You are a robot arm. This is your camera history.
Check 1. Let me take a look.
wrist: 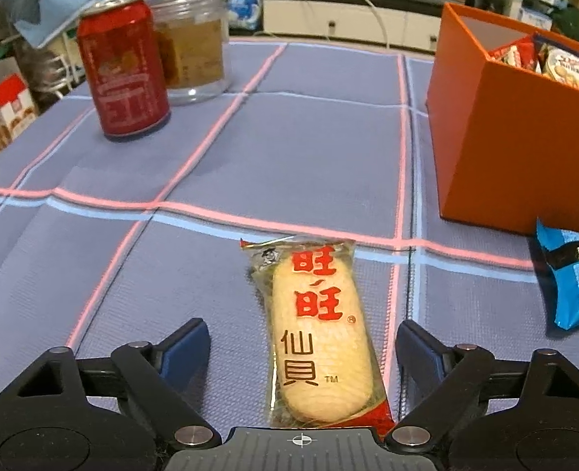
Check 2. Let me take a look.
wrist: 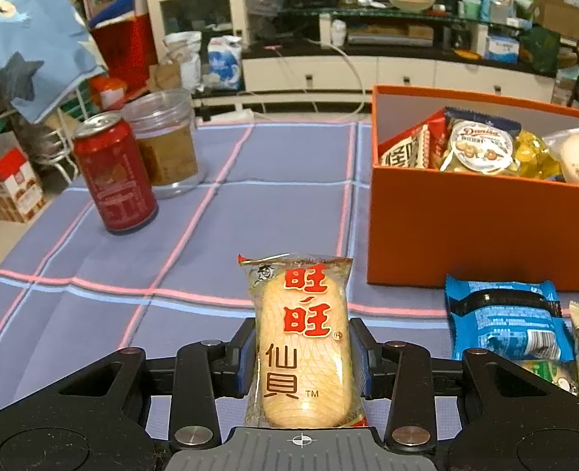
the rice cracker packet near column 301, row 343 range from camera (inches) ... 5.1
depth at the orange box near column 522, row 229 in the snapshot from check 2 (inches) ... 8.4
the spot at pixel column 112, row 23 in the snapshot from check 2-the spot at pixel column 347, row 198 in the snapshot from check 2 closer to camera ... spot at pixel column 347, row 198 in the snapshot from check 2
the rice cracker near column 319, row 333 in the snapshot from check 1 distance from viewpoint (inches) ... 5.4
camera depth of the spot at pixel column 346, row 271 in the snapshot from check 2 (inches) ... 6.3
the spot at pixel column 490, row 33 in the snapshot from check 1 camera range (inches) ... 9.9
